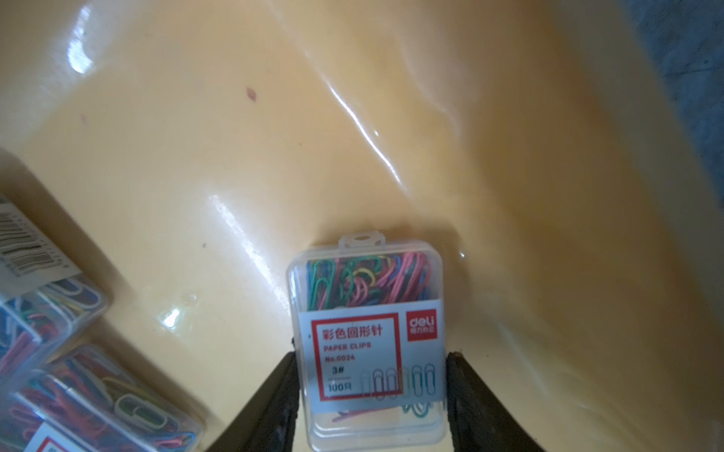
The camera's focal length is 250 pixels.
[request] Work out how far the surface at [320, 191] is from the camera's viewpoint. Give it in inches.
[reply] 3.9
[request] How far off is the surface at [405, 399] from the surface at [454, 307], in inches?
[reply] 1.6
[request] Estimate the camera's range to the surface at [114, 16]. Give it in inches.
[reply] 3.4
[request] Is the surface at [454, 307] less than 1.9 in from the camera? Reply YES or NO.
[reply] NO
